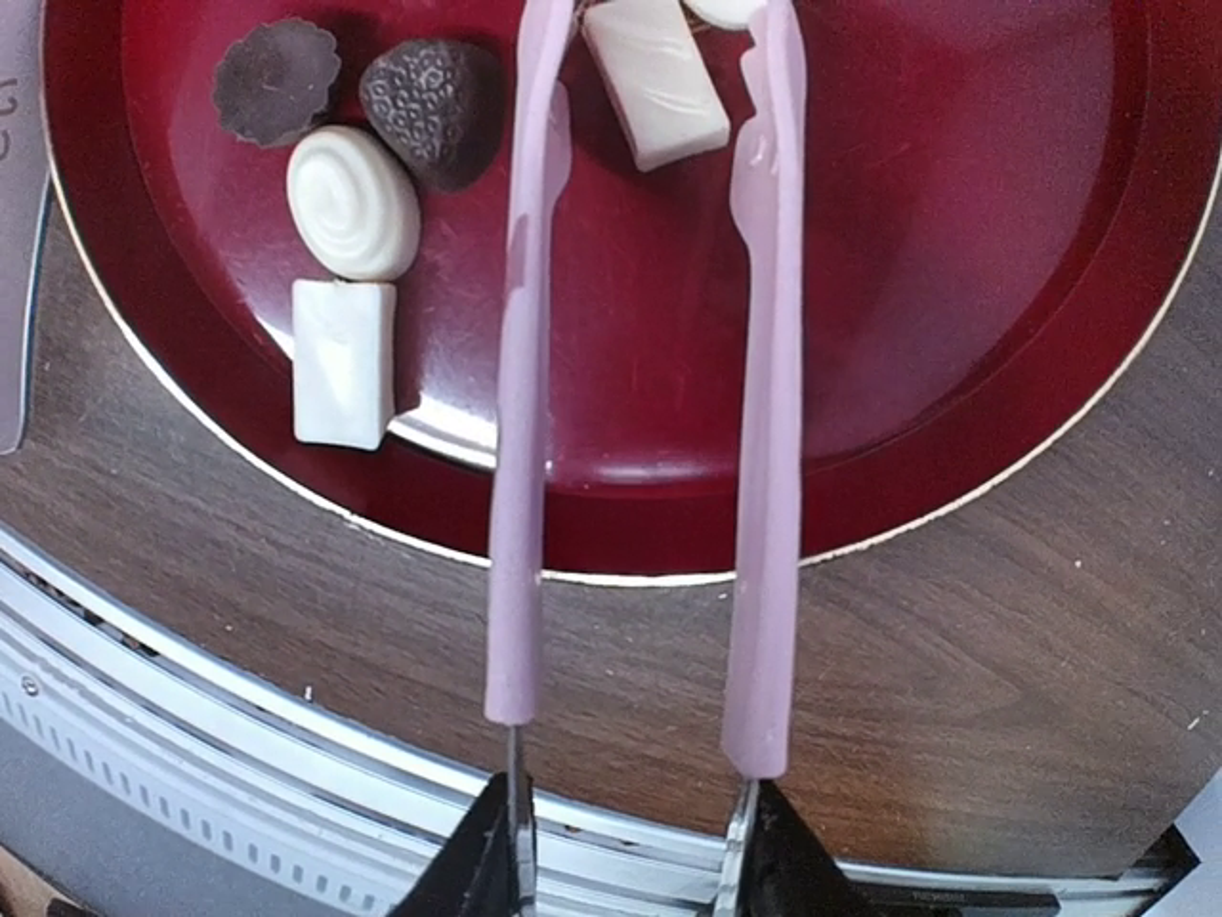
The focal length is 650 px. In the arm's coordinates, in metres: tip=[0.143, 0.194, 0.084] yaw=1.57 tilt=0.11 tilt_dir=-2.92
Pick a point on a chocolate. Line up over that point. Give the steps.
Chocolate: at (434, 90)
Where the gripper would land: (636, 576)
Gap right in the picture ≈ -0.037 m
Gap up in the picture ≈ 0.115 m
Picture right, in the arm's axes = (cos(yaw), sin(yaw)) = (cos(1.57), sin(1.57)) = (0.001, 1.000)
Picture up, in the arm's axes = (-sin(yaw), cos(yaw)) = (-1.000, 0.001)
Move = gap right × picture right + gap up × picture up = -0.037 × (0.001, 1.000) + 0.115 × (-1.000, 0.001) = (-0.115, -0.037) m
Goal = tip + move = (0.143, 0.194) + (-0.115, -0.037) = (0.028, 0.157) m
Length of the move = √((-0.115)² + (-0.037)²) = 0.121 m
Lined up before moving (within 0.02 m)? 0.121 ≥ 0.02, so no
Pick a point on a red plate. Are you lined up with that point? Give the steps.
Red plate: at (1012, 151)
Where the gripper would land: (636, 576)
Gap right in the picture ≈ 0.094 m
Gap up in the picture ≈ 0.110 m
Picture right, in the arm's axes = (cos(yaw), sin(yaw)) = (cos(1.57), sin(1.57)) = (0.001, 1.000)
Picture up, in the arm's axes = (-sin(yaw), cos(yaw)) = (-1.000, 0.001)
Move = gap right × picture right + gap up × picture up = 0.094 × (0.001, 1.000) + 0.110 × (-1.000, 0.001) = (-0.110, 0.094) m
Goal = tip + move = (0.143, 0.194) + (-0.110, 0.094) = (0.033, 0.288) m
Length of the move = √((-0.110)² + 0.094²) = 0.145 m
Lined up (within 0.02 m)? 0.145 ≥ 0.02, so no
